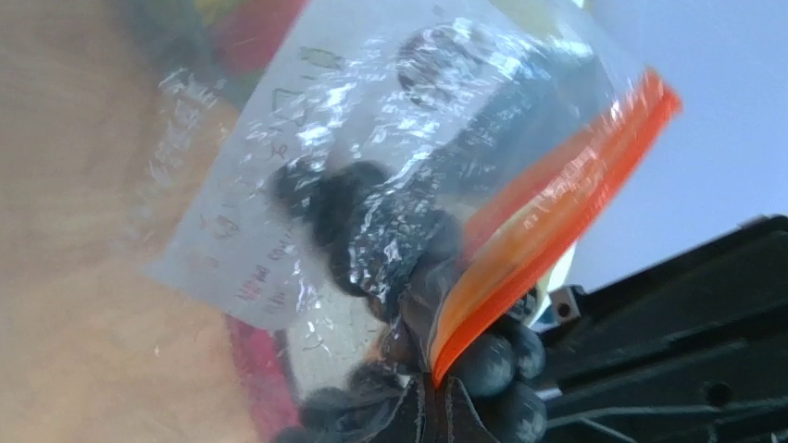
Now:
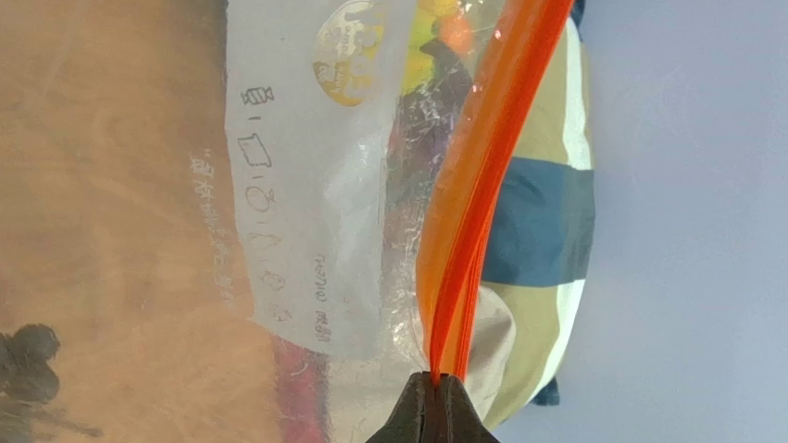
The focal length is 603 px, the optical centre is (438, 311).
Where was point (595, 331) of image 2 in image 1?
[604, 240]
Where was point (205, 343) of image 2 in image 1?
[121, 304]
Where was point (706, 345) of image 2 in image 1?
hidden
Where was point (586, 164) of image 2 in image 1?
[587, 46]
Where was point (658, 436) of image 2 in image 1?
hidden
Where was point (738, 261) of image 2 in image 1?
[765, 150]
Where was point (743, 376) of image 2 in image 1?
hidden
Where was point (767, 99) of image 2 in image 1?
out of view
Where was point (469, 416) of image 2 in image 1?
on the gripper
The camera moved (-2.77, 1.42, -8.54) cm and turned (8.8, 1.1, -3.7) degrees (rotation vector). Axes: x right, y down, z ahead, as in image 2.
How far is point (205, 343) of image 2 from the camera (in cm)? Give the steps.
Match in image 1: (121, 304)
Lens distortion: small
Corrected for the turn = (121, 304) rotated by (-8.8, -1.1, 3.7) degrees = (102, 376)
Parallax in x = 102 - 205 = -103 px
Pixels from centre = 102 - 438 = -336 px
Depth = (focal length * move right - pixels from centre * move ahead) / parallax = (603 * (-2.77) - (-336) * (-8.54)) / (-103) = (-1670.31 - 2869.44) / (-103) = -4539.75 / (-103) = 44.1 cm
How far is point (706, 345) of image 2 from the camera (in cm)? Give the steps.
Match in image 1: hidden, so can't triangulate
Estimated depth ~ 94.2 cm
